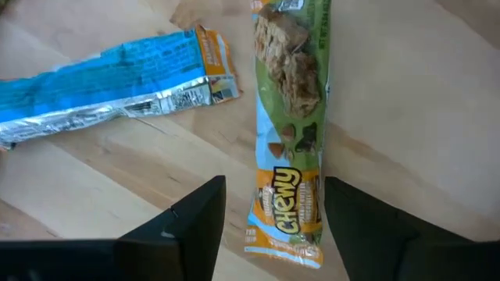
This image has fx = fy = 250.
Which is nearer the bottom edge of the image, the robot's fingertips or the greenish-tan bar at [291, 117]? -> the robot's fingertips
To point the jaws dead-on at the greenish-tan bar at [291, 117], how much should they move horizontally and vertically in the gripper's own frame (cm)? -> 0.7 centimeters to the right, 2.7 centimeters up
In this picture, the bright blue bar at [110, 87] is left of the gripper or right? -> left
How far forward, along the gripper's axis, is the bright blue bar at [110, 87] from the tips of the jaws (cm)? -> about 2.4 centimeters
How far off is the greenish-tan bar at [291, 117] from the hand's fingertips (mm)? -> about 32 millimeters
